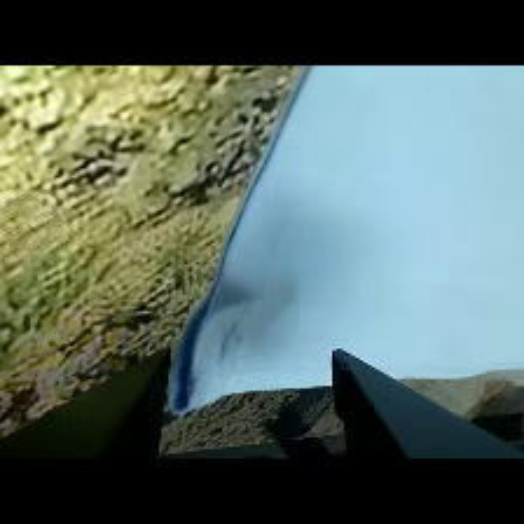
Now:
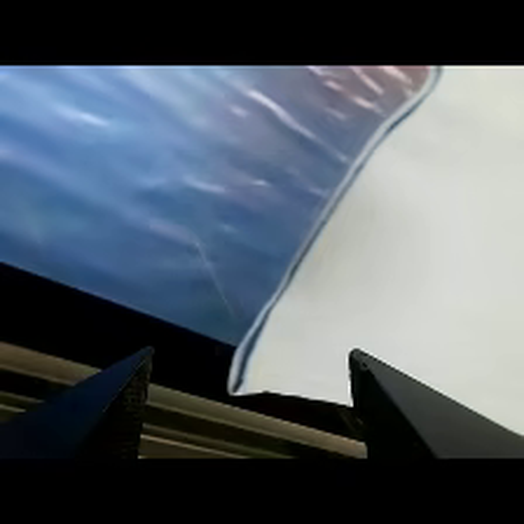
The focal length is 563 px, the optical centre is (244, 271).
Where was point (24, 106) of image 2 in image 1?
out of view
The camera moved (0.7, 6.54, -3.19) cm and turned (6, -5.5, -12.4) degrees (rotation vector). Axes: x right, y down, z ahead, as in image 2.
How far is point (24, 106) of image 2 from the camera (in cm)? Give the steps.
Match in image 1: out of view, so can't triangulate
Depth by eye ≈ 18.5 cm
